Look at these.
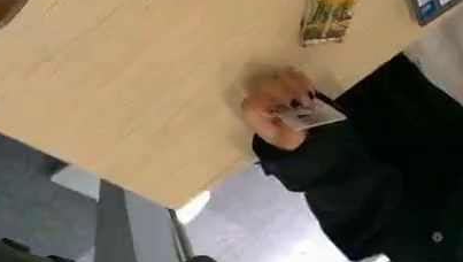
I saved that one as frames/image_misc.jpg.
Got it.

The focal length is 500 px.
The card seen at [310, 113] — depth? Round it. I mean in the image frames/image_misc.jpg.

Relative to the camera, the card seen at [310, 113] sits at a depth of 56 cm.

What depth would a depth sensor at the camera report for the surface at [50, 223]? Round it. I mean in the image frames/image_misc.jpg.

The camera is separated from the surface at [50, 223] by 194 cm.

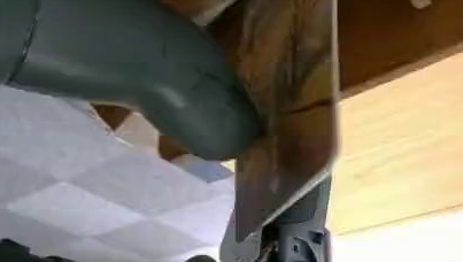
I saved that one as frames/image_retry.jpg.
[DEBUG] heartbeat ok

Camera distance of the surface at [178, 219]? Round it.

The z-distance from the camera to the surface at [178, 219] is 272 cm.

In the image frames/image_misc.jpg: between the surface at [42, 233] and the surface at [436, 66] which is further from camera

Seen from the camera, of the surface at [42, 233] and the surface at [436, 66] the further one is the surface at [42, 233].

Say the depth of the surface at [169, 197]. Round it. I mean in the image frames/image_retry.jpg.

The distance between the lens and the surface at [169, 197] is 246 cm.

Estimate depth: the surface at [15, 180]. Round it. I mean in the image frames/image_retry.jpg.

The distance from the camera to the surface at [15, 180] is 234 cm.

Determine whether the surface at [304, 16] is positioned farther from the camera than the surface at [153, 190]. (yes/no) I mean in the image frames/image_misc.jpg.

No.

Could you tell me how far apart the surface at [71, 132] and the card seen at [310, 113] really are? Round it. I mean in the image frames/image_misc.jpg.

The distance from the surface at [71, 132] to the card seen at [310, 113] is 26 cm.

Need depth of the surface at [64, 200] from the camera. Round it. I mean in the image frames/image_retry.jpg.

As far as I can tell, the surface at [64, 200] is 255 cm from the camera.

